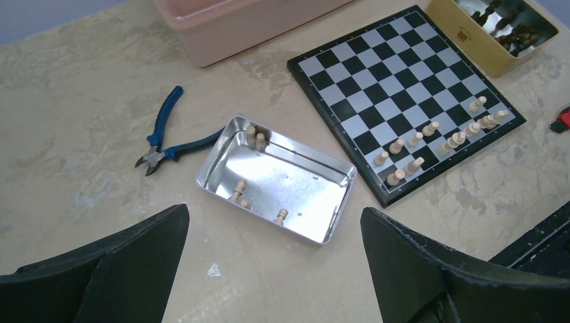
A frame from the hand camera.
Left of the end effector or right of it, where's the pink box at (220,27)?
left
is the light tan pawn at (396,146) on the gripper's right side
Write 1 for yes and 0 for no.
1
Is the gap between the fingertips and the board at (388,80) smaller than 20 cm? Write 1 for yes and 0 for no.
0
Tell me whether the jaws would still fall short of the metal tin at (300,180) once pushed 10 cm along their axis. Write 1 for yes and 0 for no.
1
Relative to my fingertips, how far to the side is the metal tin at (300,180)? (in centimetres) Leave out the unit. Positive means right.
+2.4
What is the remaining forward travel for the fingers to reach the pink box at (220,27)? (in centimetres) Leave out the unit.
35.2
